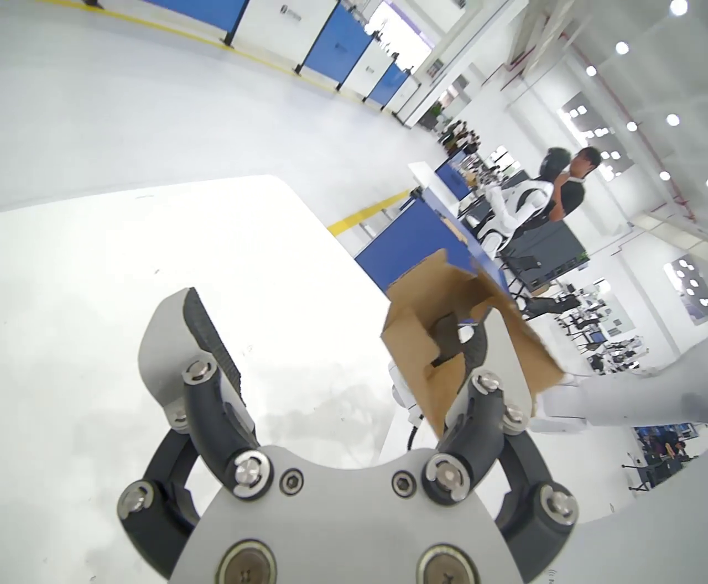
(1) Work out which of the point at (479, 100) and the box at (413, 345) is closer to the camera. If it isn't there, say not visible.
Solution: The box at (413, 345)
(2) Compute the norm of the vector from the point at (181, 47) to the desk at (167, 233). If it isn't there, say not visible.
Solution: 2.93 m
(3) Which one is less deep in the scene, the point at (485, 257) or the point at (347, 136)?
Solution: The point at (485, 257)
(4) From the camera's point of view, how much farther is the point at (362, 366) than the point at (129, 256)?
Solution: 0.18 m
